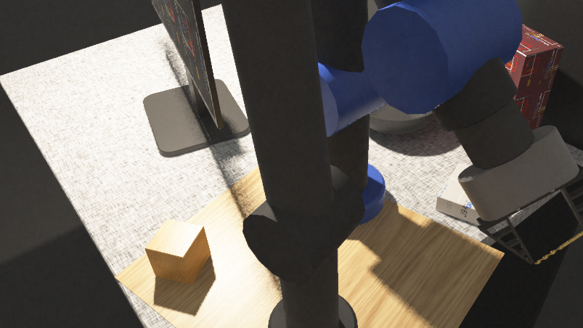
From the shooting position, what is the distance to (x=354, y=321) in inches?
21.54

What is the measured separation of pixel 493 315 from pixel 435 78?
96.6cm

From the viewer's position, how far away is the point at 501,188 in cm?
44.7

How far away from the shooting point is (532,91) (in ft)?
2.284

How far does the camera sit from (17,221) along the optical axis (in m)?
1.845

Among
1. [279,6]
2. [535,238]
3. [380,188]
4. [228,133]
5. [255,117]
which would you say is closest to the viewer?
[279,6]

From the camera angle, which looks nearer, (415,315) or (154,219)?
(415,315)

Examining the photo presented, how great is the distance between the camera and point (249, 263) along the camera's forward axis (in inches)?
26.24

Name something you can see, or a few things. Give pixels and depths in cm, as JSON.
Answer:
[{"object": "cube", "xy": [178, 251], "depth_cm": 61.8}, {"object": "monitor", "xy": [176, 106], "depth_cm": 97.4}]

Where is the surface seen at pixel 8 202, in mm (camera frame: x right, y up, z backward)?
(-1099, -151, -1932)

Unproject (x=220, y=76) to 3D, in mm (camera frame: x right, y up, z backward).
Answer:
(-154, 189, -1076)

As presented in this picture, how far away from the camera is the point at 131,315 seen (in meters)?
1.489

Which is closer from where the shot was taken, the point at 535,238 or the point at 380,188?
the point at 380,188

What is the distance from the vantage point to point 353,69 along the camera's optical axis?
0.577m

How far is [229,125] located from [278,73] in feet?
1.936

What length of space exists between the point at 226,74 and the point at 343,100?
0.563 metres

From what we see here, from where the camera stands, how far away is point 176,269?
63.2 centimetres

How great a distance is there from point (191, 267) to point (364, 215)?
0.808 feet
